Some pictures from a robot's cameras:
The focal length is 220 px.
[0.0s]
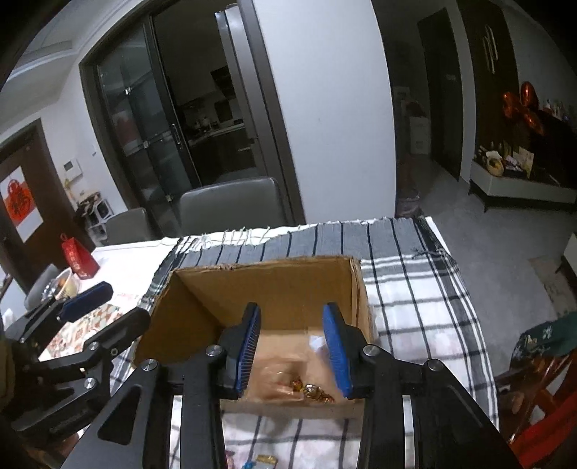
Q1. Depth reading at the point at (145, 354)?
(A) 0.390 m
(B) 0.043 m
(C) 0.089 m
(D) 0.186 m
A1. (D) 0.186 m

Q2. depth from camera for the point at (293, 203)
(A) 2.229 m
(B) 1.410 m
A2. (B) 1.410 m

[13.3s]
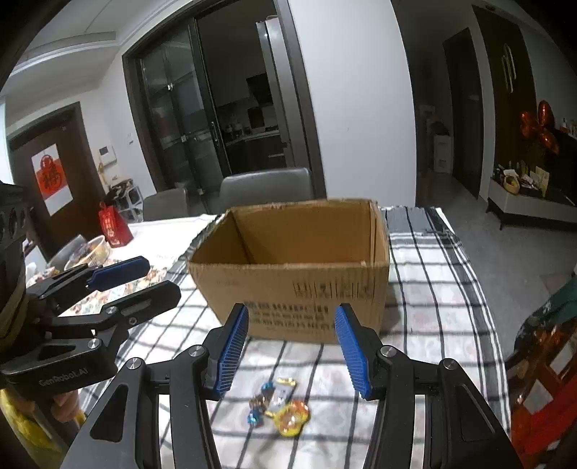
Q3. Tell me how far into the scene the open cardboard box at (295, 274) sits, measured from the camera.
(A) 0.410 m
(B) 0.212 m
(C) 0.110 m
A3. (B) 0.212 m

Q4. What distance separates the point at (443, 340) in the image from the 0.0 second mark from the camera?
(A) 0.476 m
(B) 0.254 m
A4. (B) 0.254 m

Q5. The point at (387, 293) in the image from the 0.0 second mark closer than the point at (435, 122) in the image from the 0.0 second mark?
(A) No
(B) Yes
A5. (B) Yes

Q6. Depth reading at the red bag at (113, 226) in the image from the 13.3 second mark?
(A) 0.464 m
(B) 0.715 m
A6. (B) 0.715 m

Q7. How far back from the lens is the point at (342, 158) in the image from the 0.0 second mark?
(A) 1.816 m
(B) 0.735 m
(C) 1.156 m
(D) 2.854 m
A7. (C) 1.156 m

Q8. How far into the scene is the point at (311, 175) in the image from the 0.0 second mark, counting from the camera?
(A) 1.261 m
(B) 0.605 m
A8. (A) 1.261 m

